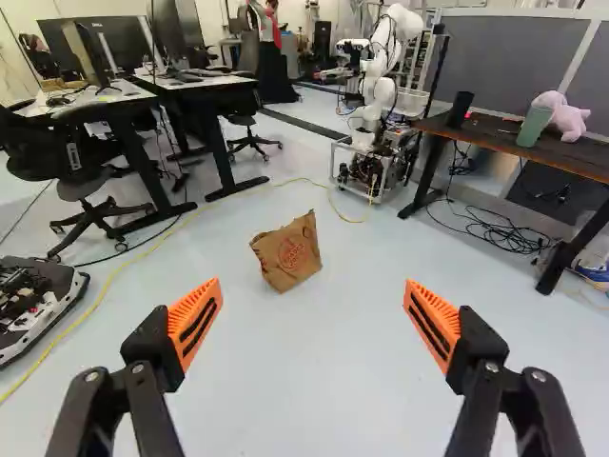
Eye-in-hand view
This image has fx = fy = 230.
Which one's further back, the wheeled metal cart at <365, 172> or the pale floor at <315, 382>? It would be the wheeled metal cart.
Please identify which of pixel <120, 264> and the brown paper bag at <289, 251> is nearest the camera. Going with the brown paper bag at <289, 251>.
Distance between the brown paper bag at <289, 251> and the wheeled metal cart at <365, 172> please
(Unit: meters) 1.00m
